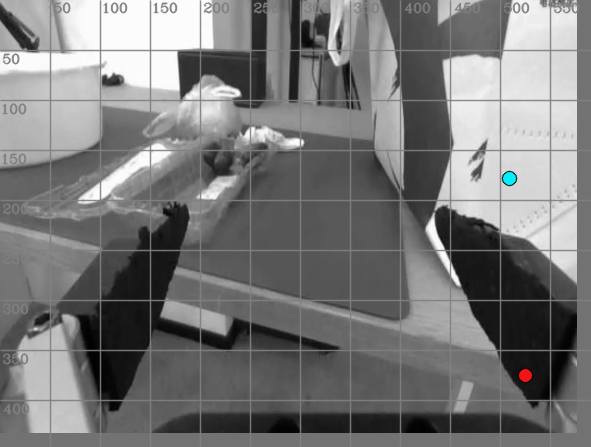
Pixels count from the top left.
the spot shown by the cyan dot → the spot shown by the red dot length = 17.3 cm.
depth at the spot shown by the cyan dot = 22.0 cm.
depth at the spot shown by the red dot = 8.6 cm.
